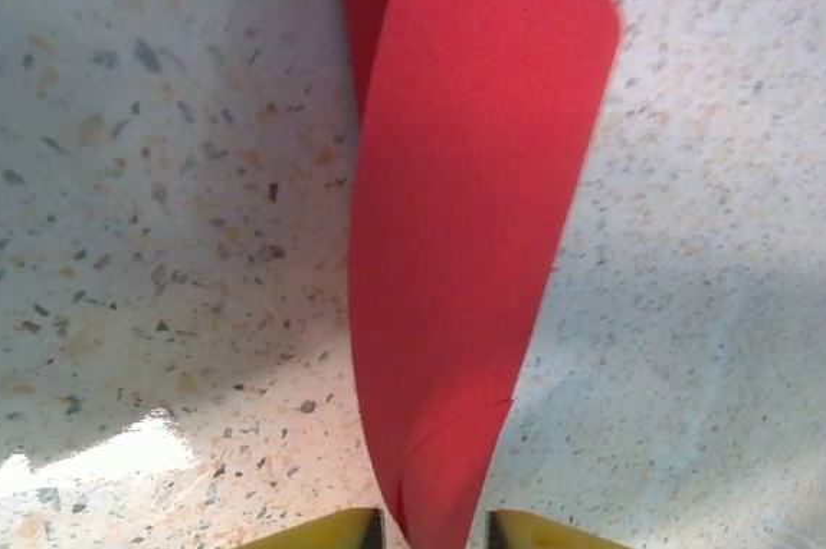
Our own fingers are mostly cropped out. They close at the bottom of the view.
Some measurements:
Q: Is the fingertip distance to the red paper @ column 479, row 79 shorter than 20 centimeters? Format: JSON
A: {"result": true}
